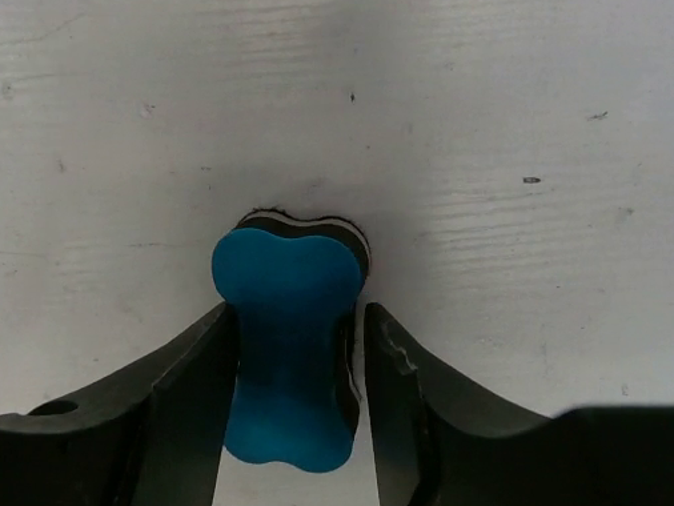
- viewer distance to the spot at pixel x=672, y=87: 0.132 metres.
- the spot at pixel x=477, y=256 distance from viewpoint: 0.149 metres.
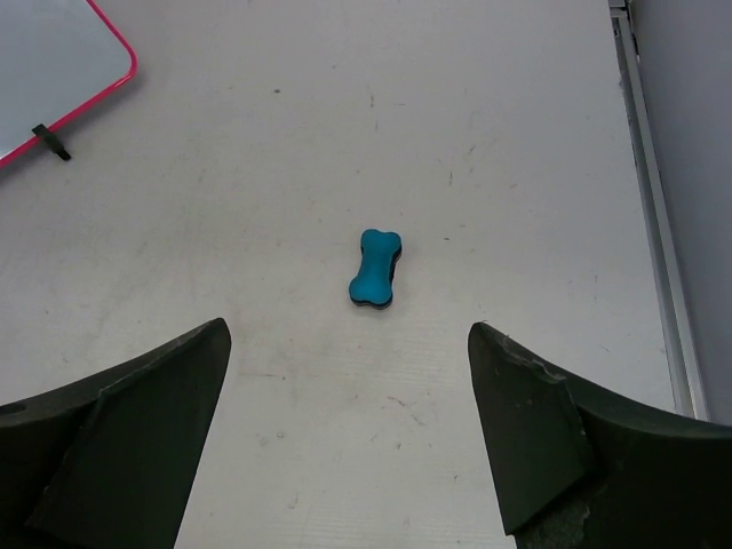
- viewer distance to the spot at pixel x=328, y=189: 0.467 metres.
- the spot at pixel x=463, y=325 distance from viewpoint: 0.408 metres.
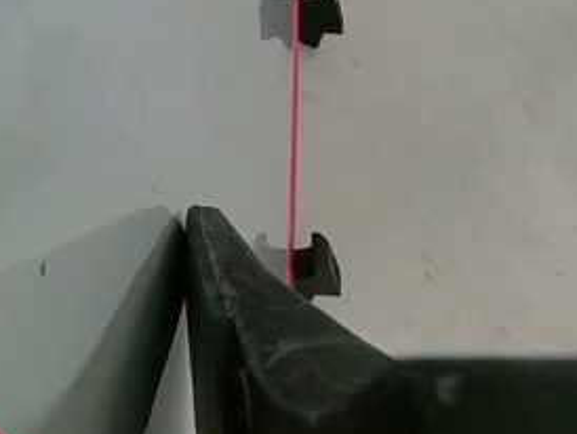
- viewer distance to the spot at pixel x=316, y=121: 0.405 metres.
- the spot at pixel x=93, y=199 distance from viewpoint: 0.153 metres.
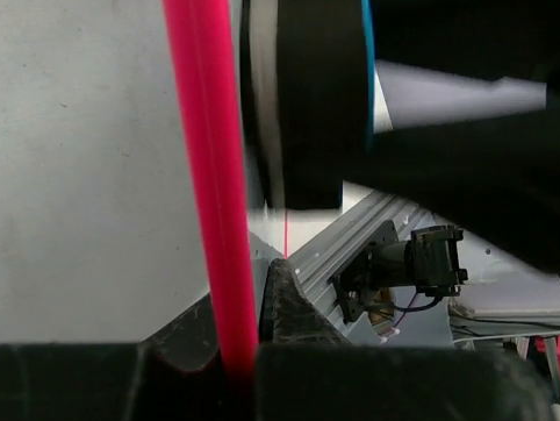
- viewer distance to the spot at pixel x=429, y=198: 0.097 metres.
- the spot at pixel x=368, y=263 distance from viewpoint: 0.622 metres.
